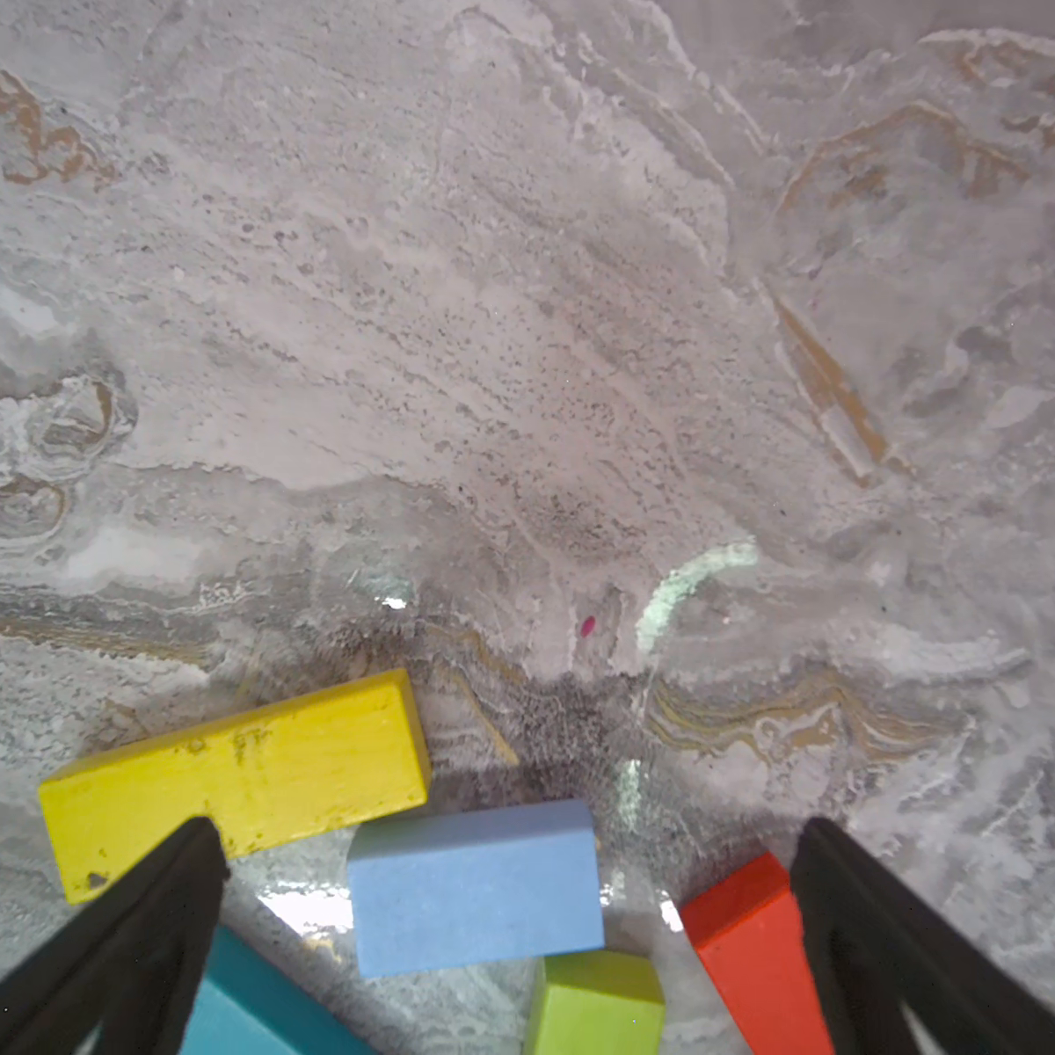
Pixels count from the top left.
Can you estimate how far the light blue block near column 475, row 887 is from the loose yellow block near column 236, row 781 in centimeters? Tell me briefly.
It comes to 6.2 cm.
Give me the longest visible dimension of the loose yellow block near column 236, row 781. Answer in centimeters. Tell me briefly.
It measures roughly 9.1 cm.
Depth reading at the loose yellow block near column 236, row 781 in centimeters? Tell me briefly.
Around 14.1 cm.
